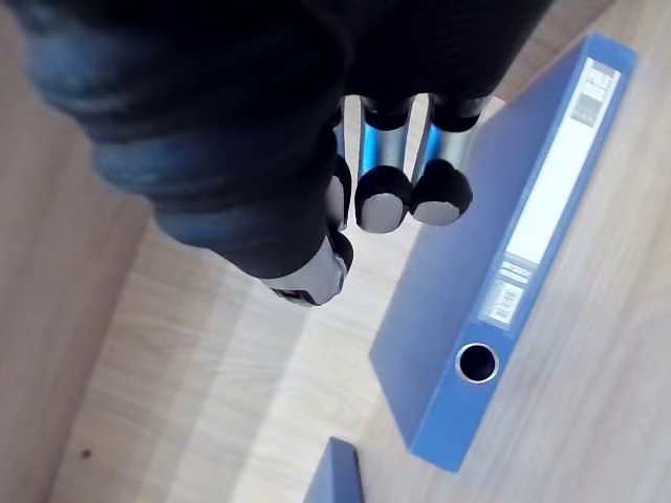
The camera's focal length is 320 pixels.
| camera-nearest of the point at (x=94, y=228) and the point at (x=218, y=391) | the point at (x=94, y=228) |
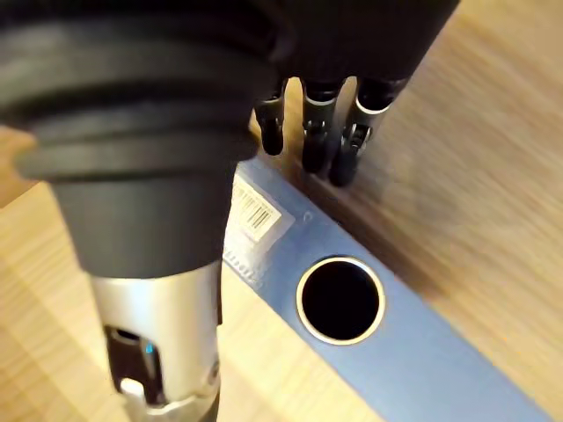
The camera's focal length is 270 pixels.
| camera-nearest of the point at (x=525, y=271) and the point at (x=432, y=24) | the point at (x=432, y=24) |
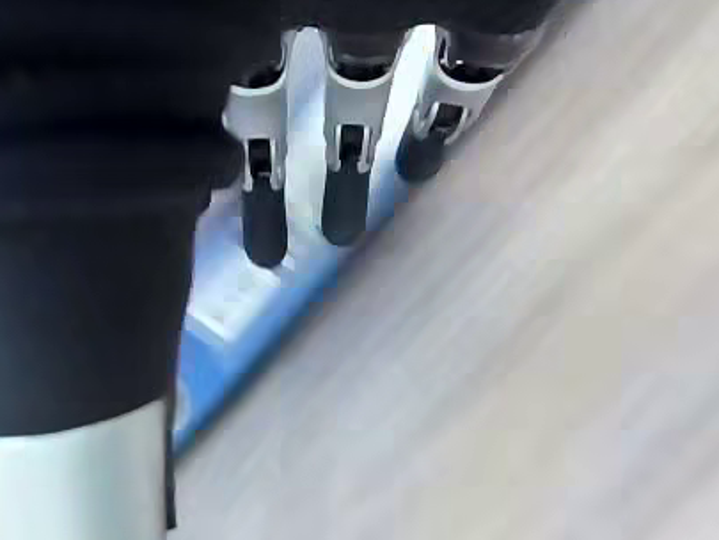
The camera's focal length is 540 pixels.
| camera-nearest of the point at (x=668, y=258) and the point at (x=611, y=528) | the point at (x=611, y=528) |
